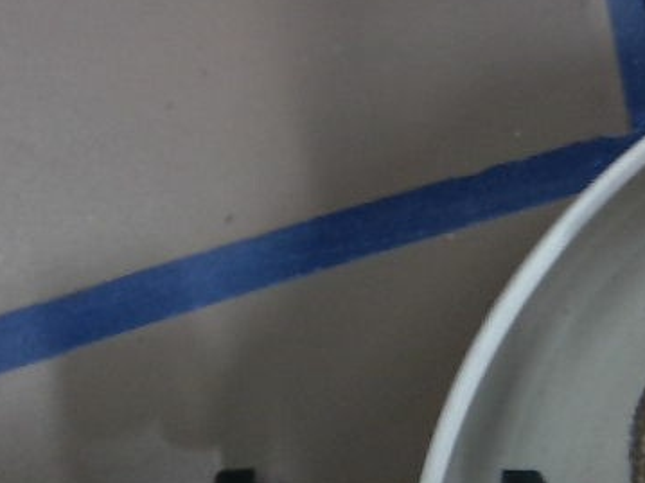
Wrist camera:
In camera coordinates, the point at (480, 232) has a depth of 16.0 centimetres.
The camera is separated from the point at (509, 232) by 16.1 centimetres.
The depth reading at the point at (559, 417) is 16.3 centimetres.
